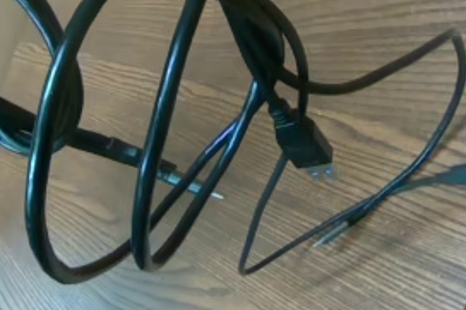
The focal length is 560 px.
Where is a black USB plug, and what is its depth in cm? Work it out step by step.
Location: (300, 139)
Opposite edges: (285, 155), (319, 132)
Size in the image = sqrt((319 - 285)^2 + (155 - 132)^2) = 41 px
Physical size ≈ 1.5 cm
Depth = focal length * physical size / size in the image = 560 * 1.5 / 41 = 20.5 cm
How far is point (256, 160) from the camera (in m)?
0.480
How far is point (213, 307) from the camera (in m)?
0.465
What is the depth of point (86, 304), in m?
0.594
